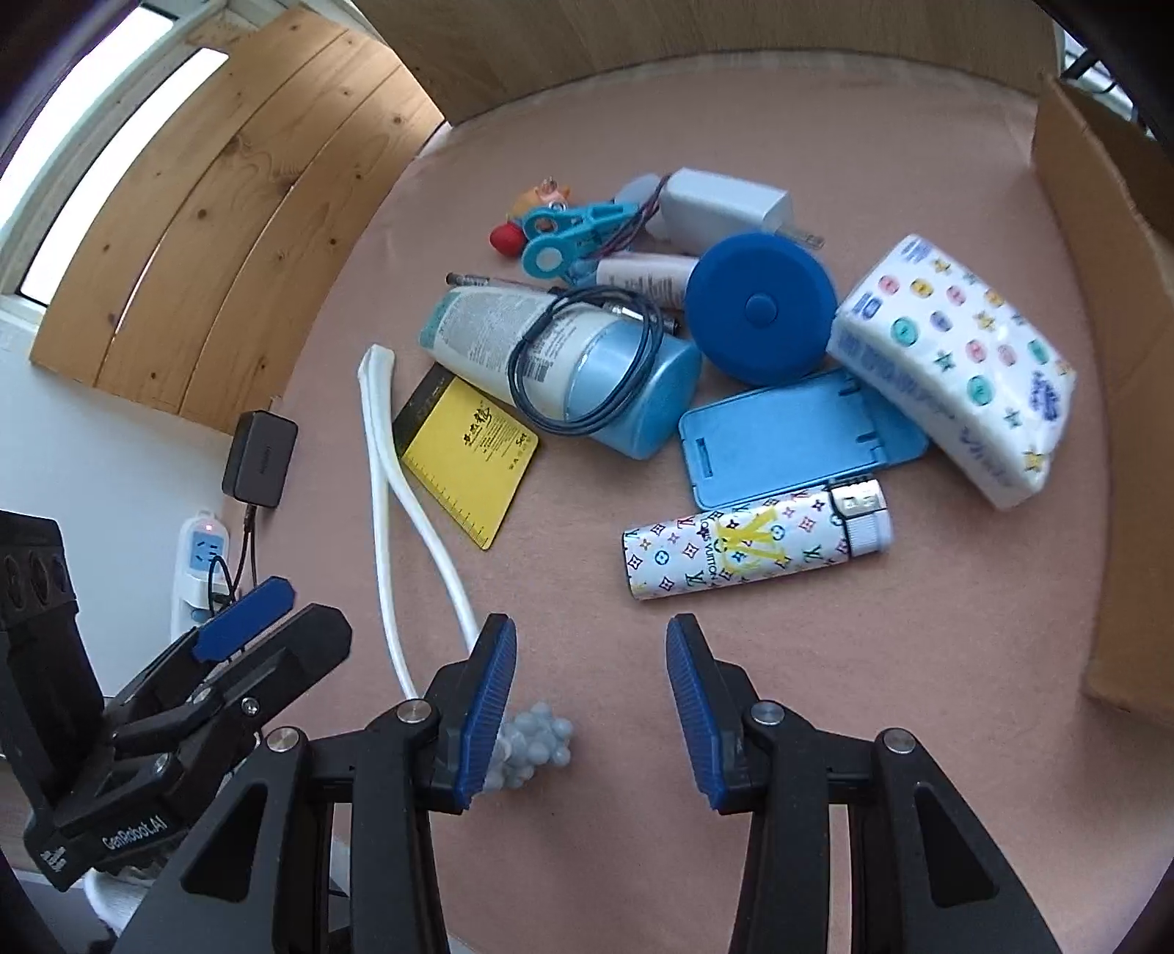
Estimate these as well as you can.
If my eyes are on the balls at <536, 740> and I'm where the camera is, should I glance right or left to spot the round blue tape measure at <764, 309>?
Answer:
Right.
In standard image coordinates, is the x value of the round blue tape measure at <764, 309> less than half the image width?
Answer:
No.
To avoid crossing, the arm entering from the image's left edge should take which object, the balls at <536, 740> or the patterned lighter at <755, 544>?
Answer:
The balls.
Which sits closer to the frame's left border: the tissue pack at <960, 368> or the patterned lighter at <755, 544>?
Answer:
The patterned lighter.
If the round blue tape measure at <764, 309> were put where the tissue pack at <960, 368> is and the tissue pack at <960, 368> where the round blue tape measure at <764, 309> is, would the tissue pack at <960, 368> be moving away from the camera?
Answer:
Yes.
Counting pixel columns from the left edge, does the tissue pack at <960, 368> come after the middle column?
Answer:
Yes.
